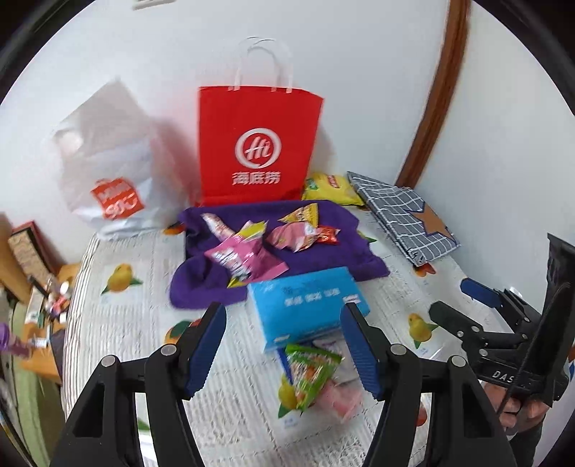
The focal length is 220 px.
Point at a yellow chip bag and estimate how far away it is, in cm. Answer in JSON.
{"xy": [308, 213], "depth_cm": 42.6}
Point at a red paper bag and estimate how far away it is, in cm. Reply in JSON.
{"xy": [256, 132], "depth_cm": 36.1}
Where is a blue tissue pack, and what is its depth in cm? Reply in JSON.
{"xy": [298, 308], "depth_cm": 26.9}
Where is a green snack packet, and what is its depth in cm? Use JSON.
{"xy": [312, 365], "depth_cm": 21.5}
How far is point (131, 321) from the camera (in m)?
0.268
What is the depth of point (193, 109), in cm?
36.6
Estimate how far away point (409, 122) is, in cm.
54.5
